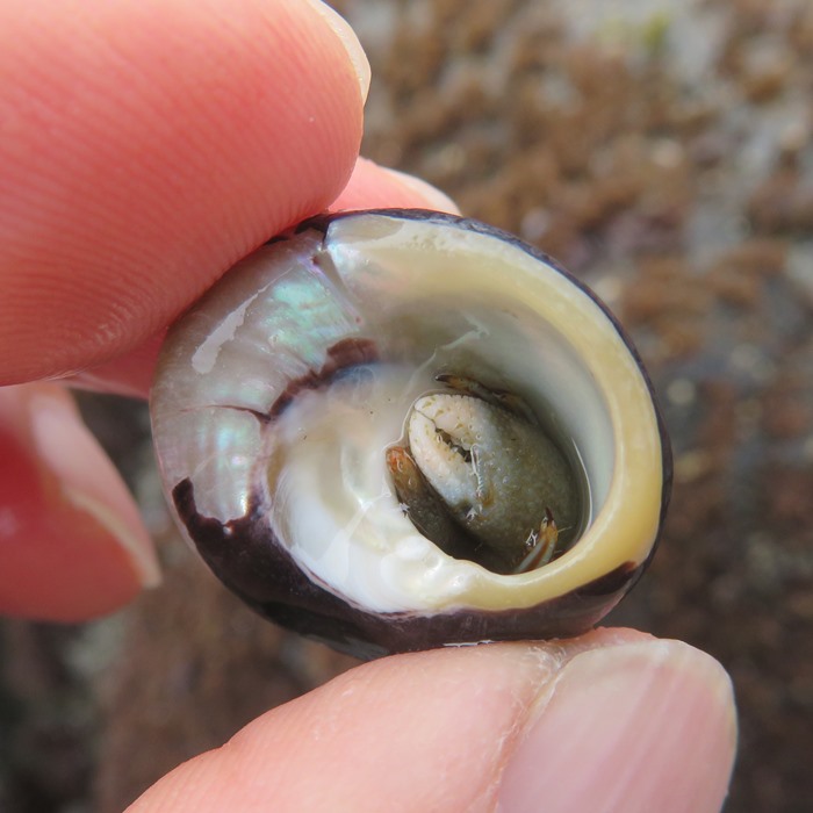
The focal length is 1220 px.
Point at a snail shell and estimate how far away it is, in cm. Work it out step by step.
Pixel: (346, 423)
Endpoints: (158, 367), (663, 506)
Size in pixels = √((663 − 158)² + (506 − 367)²) = 524 px
Real size ≈ 2.4 cm
Distance = focal length × real size / size in pixels = 1220 × 2.4 / 524 = 5.6 cm
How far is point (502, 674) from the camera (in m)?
0.05
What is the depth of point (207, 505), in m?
0.06
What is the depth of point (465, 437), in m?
0.06
